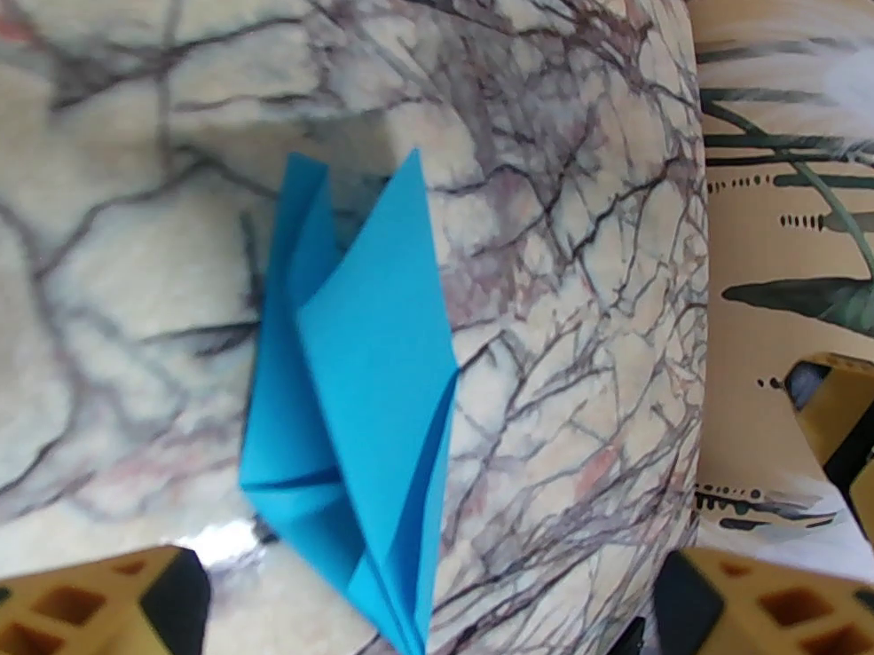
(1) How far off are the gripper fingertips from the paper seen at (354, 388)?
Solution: 6.7 cm
